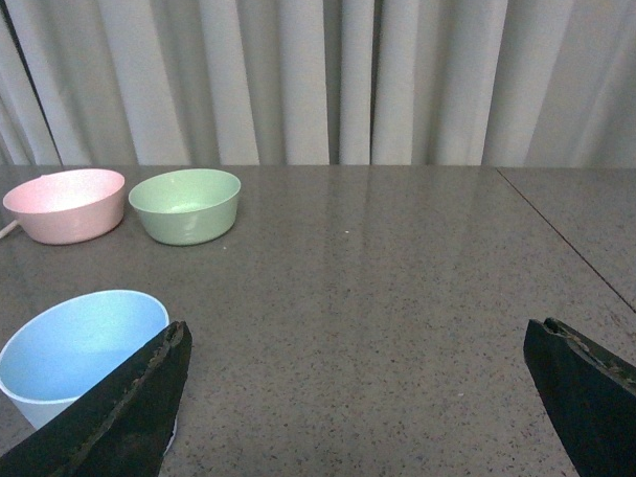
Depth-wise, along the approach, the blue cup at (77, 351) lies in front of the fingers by ten centimetres.
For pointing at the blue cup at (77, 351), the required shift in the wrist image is down.
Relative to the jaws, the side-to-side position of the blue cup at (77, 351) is fifteen centimetres left.
